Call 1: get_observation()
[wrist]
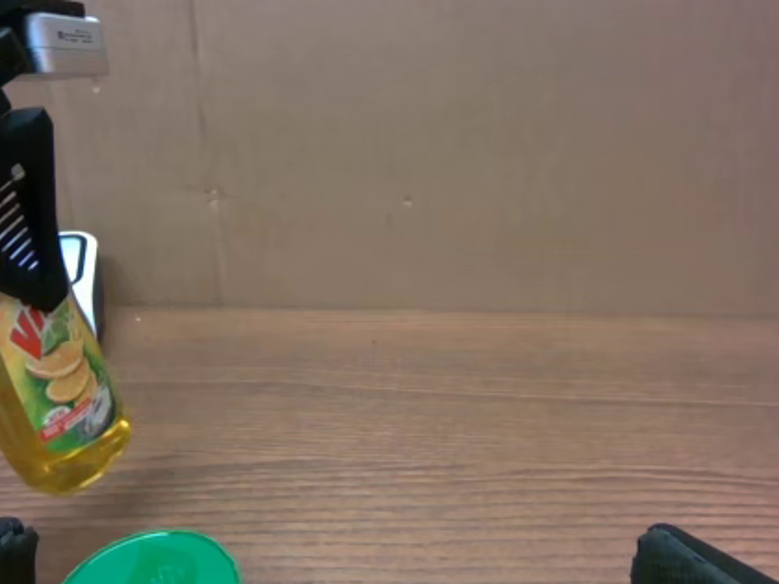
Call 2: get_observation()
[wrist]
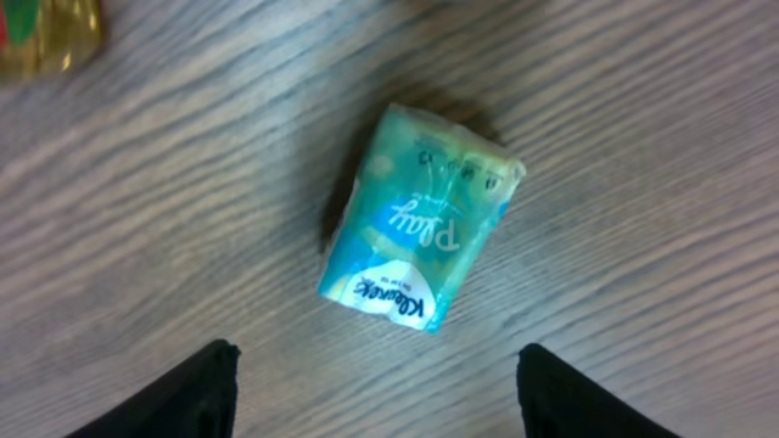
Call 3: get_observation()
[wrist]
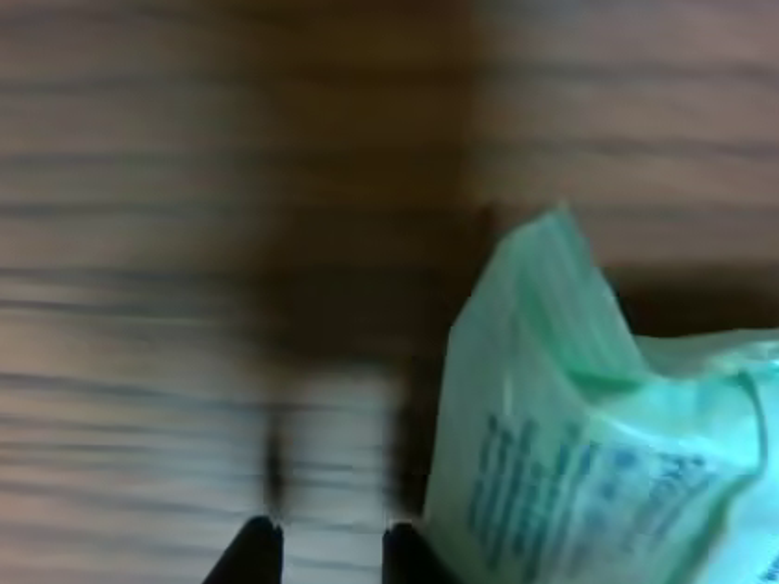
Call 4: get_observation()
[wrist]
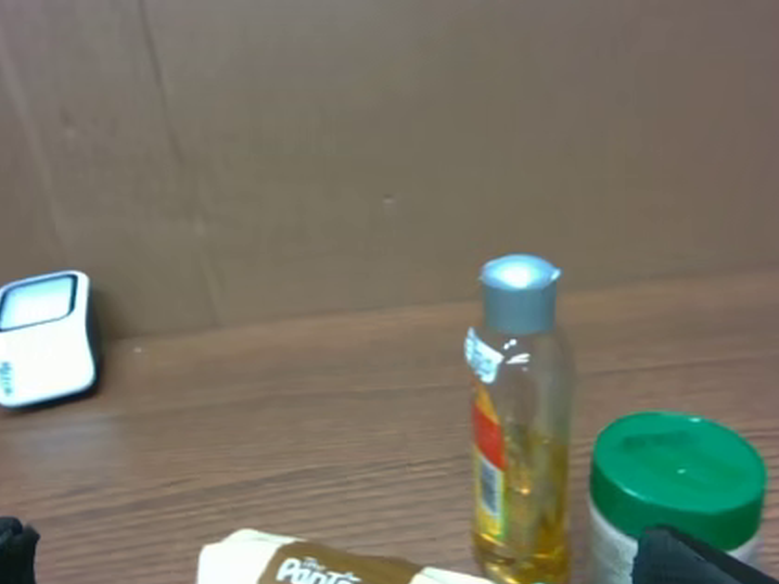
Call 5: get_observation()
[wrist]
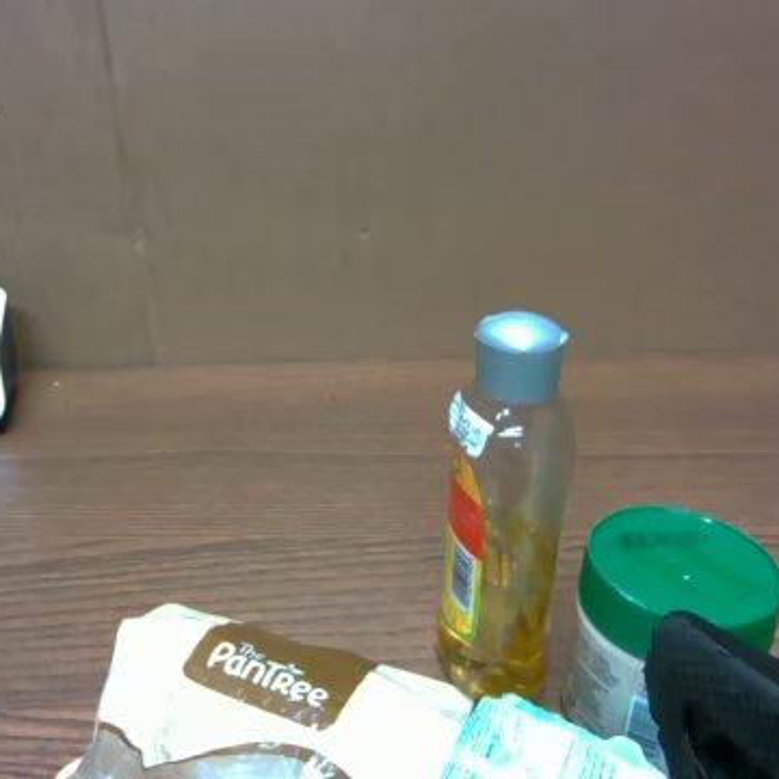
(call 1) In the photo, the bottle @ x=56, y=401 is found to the left of the gripper.
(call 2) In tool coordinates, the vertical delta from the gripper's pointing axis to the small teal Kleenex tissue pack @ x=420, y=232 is 1.1 cm up.
